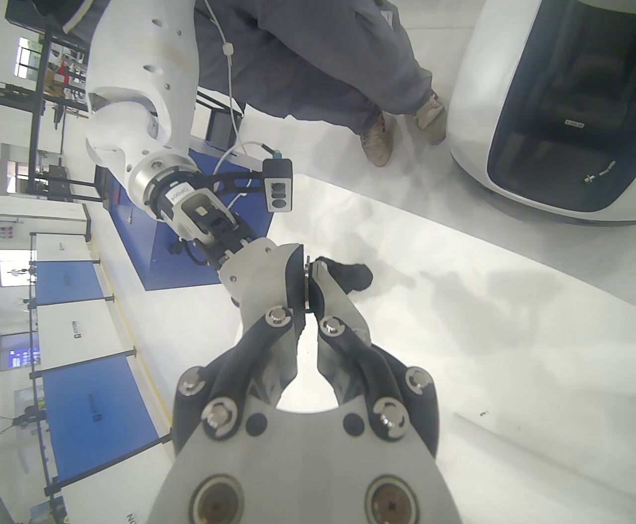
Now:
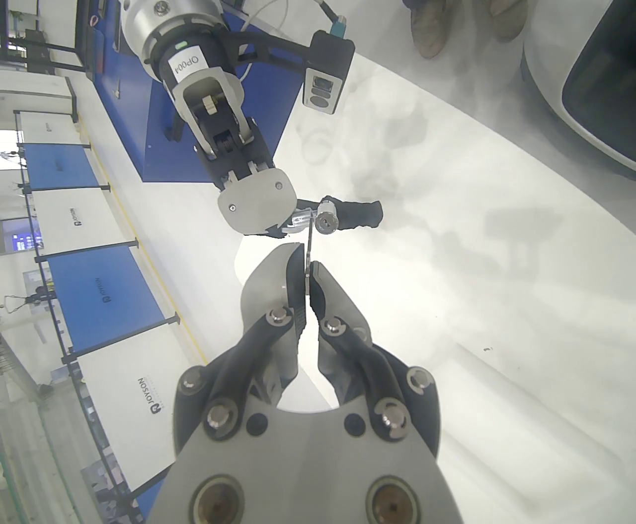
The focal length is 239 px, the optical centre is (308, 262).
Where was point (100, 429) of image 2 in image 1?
out of view
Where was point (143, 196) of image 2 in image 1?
[145, 304]
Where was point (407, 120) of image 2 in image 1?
[358, 219]
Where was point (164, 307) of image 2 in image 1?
[158, 424]
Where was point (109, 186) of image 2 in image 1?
[113, 297]
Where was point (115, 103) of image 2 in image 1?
[126, 227]
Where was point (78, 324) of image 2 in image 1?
[65, 448]
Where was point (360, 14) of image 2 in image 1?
[323, 143]
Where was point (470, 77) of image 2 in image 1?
[416, 174]
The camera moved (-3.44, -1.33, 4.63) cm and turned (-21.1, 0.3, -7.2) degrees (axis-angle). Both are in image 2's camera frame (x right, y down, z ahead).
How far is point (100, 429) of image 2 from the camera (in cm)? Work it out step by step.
In image 1: out of view, so can't triangulate
Depth ≈ 208.9 cm
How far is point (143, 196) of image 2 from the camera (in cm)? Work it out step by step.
In image 1: (145, 304)
Lens distortion: small
Without the rotation = (145, 304) rotated by (21.1, -0.3, 7.2) degrees = (141, 194)
Shift in x = 141 − 143 = -2 px, too small to triangulate
Depth ≈ 307.4 cm
